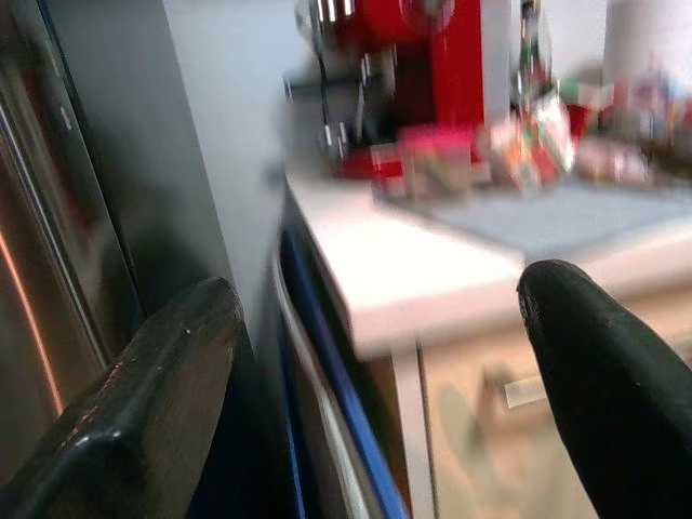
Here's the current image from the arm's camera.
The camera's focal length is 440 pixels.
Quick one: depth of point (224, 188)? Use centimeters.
80.3 cm
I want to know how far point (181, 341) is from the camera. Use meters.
0.072 m
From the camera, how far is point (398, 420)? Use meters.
0.306 m
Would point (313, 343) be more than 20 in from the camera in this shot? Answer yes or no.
no
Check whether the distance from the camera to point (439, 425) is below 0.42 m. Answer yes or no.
yes
